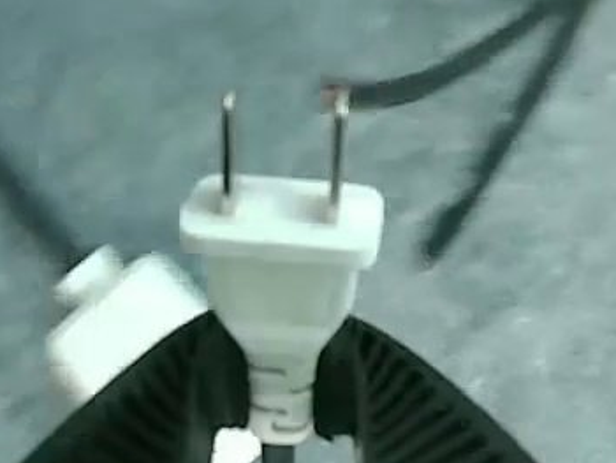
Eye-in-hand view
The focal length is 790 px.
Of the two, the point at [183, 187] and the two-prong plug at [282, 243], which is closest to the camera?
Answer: I'd say the two-prong plug at [282, 243].
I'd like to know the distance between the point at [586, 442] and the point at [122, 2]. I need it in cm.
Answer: Straight line: 15.6 cm.
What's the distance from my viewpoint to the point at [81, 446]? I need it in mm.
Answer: Roughly 95 mm from the viewpoint.
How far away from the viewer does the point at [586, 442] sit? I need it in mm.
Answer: It's 203 mm away.
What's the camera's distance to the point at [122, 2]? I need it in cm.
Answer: I'd estimate 18.2 cm.
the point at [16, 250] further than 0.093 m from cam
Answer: yep
